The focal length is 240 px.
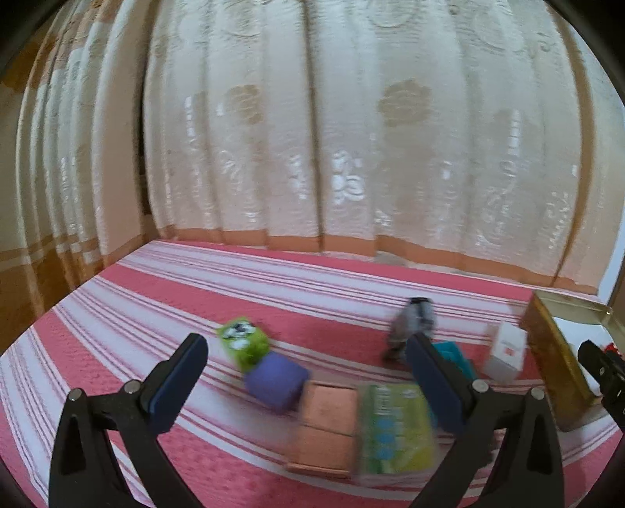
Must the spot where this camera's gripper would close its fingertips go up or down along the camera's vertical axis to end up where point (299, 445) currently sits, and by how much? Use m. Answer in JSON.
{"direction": "down", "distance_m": 0.078}

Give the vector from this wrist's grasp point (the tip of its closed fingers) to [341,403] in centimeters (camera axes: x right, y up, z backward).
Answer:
(2.6, -6.3, -2.0)

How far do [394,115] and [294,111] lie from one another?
0.15 m

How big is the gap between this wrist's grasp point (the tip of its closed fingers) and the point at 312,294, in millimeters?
180

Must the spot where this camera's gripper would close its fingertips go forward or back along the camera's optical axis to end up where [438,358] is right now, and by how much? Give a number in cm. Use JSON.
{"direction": "back", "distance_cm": 5.2}

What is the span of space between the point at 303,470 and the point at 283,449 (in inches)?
1.08

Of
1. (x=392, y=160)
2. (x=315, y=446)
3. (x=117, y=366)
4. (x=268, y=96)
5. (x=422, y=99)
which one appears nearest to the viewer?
(x=315, y=446)

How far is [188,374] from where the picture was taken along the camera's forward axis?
8.0cm

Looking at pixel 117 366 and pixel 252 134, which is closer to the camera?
pixel 117 366

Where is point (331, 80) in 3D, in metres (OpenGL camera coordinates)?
(0.035, 0.259, -0.255)

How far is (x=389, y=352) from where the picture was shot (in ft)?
0.67

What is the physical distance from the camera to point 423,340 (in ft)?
0.30

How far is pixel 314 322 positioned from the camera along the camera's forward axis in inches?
10.22

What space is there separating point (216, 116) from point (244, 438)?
440 mm

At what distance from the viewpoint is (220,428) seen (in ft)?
0.46

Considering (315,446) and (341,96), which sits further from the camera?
(341,96)

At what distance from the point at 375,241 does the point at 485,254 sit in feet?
0.69

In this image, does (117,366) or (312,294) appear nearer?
(117,366)

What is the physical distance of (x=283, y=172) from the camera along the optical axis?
35.0 cm

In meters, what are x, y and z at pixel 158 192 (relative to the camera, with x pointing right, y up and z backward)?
(-0.327, 0.167, -0.436)

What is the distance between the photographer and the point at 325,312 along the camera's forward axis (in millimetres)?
275

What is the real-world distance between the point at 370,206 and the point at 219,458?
1.178ft

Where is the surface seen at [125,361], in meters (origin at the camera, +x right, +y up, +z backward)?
(-0.186, -0.097, -0.181)

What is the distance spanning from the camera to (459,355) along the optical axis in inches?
6.11

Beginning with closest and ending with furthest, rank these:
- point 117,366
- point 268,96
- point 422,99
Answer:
point 117,366 → point 422,99 → point 268,96

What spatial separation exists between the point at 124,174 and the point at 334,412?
0.54 m

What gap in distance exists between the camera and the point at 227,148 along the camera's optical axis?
35.7 cm
